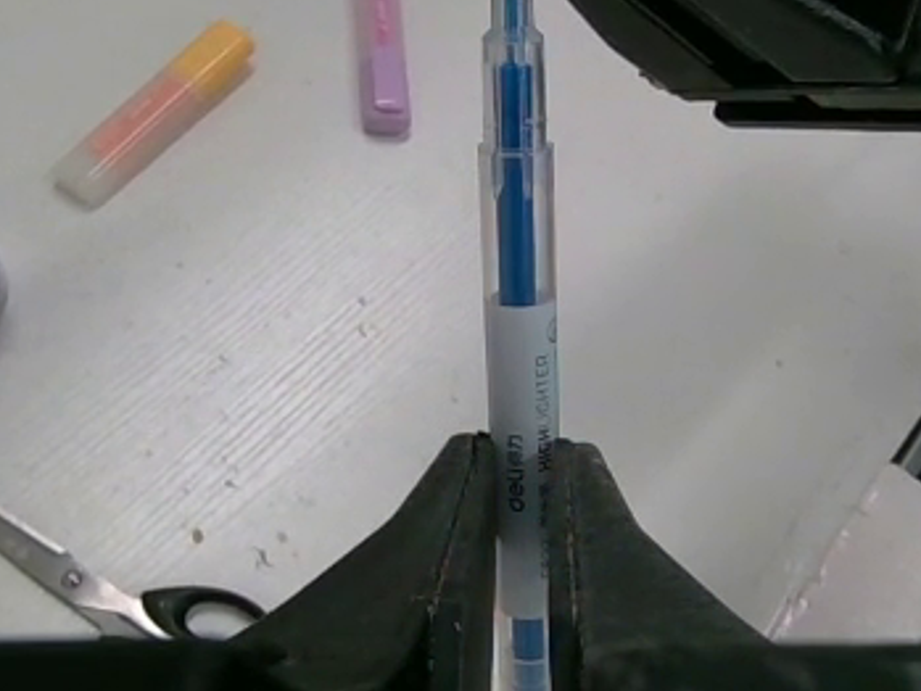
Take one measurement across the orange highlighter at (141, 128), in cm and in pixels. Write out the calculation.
Physical size ≈ 11.7 cm
Opposite edges: (68, 194), (247, 35)
Apparent size = √((247 - 68)² + (194 - 35)²) = 239 px
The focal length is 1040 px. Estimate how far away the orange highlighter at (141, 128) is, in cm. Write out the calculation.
Depth = focal length · physical size / apparent size = 1040 · 11.7 / 239 = 50.9 cm
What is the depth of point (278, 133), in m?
0.507
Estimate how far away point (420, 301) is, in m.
0.485
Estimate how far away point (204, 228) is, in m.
0.472
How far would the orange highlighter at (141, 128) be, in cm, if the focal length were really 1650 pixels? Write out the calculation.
Depth = focal length · physical size / apparent size = 1650 · 11.7 / 239 = 80.8 cm
